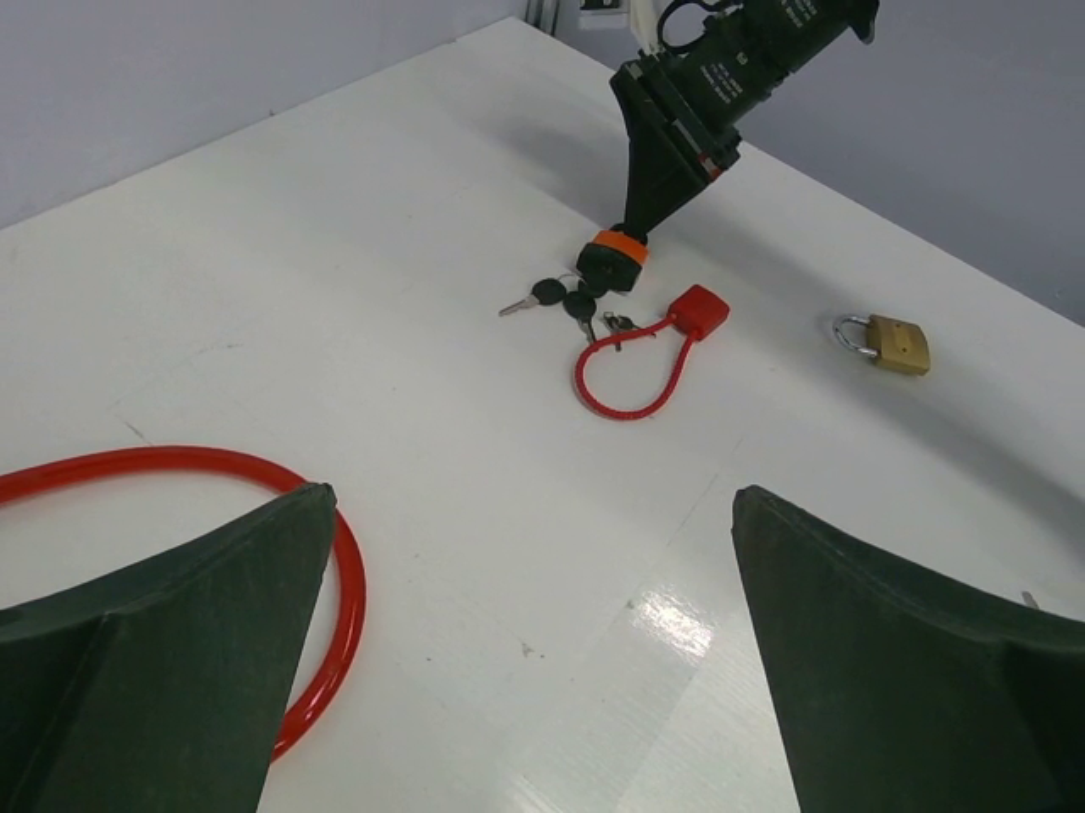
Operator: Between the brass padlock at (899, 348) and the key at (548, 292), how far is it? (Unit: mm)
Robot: roughly 265 millimeters
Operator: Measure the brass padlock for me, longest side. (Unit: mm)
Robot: roughly 70 millimeters
